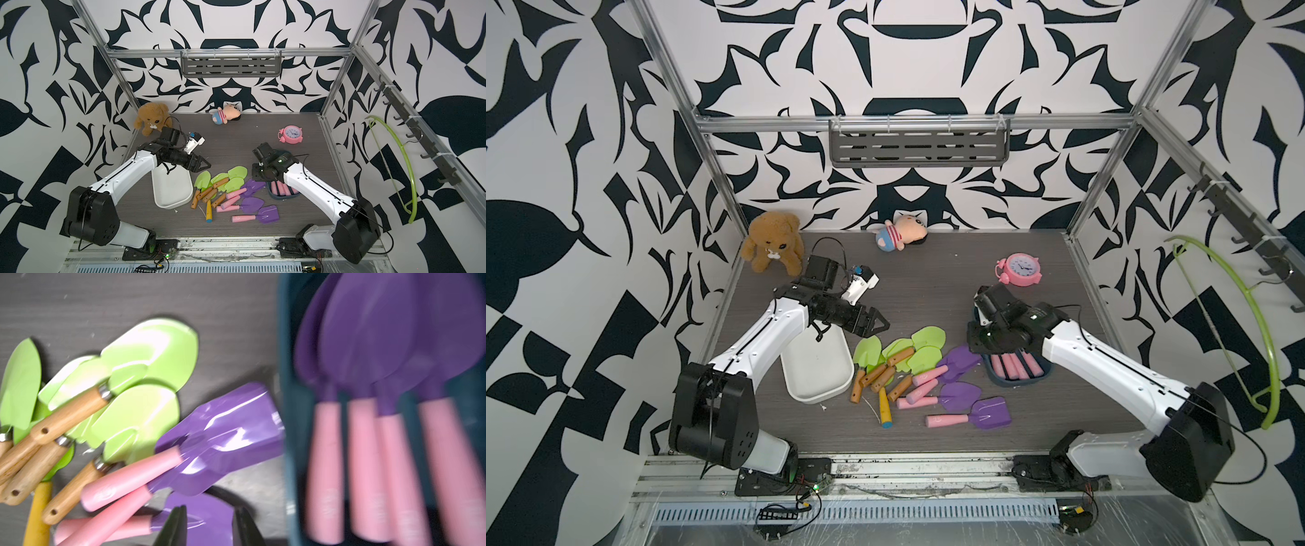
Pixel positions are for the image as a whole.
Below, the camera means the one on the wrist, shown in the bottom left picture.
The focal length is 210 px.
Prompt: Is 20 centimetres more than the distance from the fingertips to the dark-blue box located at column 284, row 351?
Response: yep

